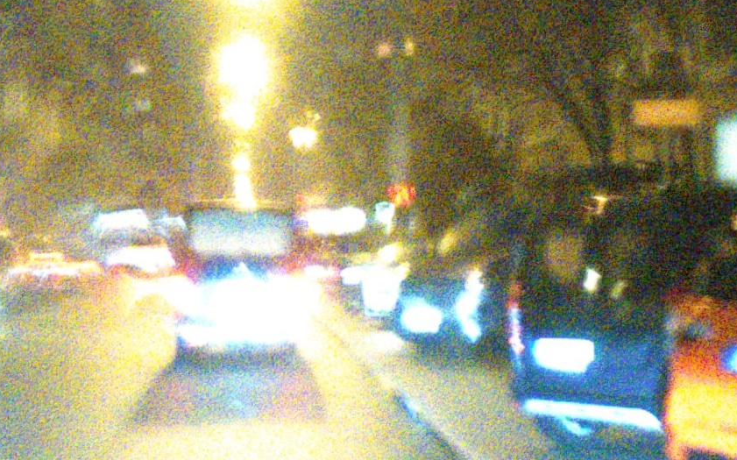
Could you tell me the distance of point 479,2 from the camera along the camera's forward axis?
24.8 m

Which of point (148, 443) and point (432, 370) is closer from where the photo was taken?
point (148, 443)

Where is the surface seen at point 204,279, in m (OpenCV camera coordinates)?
(-2.05, 0.59, 17.57)

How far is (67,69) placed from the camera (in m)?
66.6

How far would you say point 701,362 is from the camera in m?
7.69

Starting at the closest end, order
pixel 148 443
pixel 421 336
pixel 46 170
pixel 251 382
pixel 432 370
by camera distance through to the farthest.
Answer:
pixel 148 443 < pixel 432 370 < pixel 251 382 < pixel 421 336 < pixel 46 170

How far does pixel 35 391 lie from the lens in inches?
572

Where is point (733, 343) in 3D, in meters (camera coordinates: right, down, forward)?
(1.90, 0.57, 7.56)

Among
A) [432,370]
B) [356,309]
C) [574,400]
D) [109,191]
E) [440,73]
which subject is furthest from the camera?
[109,191]

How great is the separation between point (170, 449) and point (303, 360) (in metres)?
7.32

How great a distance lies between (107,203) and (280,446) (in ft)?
191

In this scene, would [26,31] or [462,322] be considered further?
[26,31]

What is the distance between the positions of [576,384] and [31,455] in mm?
3950

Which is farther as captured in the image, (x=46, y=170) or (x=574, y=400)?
(x=46, y=170)

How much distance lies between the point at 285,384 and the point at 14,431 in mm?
4257

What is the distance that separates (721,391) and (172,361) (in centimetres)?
1103

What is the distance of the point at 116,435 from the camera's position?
11.3 meters

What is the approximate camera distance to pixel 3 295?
2405 cm

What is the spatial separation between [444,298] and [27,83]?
3858cm

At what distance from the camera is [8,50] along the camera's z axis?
48084mm

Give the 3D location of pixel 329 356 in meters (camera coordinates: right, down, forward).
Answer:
(-0.53, 1.63, 19.18)

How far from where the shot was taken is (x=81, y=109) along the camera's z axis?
6471cm

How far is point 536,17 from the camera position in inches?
1064
